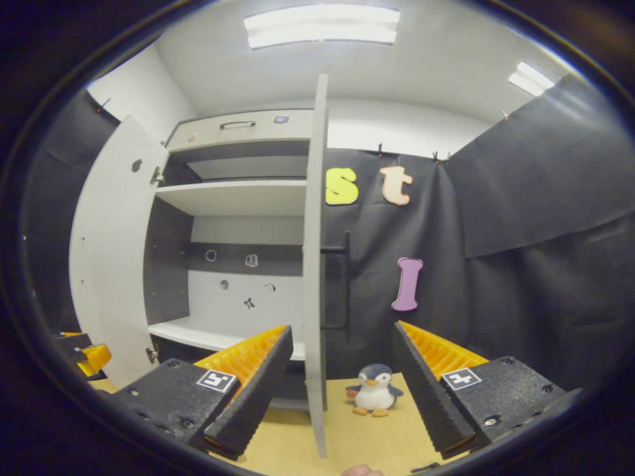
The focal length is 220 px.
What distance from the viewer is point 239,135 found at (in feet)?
1.674

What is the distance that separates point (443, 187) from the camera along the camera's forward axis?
3.200ft

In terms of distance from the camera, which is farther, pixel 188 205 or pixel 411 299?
pixel 411 299

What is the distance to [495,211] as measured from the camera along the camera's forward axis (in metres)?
0.688

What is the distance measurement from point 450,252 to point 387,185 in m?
0.502

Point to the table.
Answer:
(369, 436)

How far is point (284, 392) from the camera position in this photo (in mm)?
494

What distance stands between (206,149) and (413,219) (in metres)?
0.949

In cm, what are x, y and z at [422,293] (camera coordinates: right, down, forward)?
(49.7, 30.0, 88.9)

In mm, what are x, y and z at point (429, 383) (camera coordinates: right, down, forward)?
(48, 74, 63)

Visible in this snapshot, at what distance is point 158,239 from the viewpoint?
525 mm

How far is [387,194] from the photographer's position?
1000mm

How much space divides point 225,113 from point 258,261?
23.43 inches

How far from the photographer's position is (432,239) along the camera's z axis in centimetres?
94.0

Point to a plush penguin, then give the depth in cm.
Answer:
[374,390], 48.7 cm

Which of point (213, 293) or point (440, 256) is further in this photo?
point (440, 256)

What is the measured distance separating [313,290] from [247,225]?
60.9 centimetres

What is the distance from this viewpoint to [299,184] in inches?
18.98
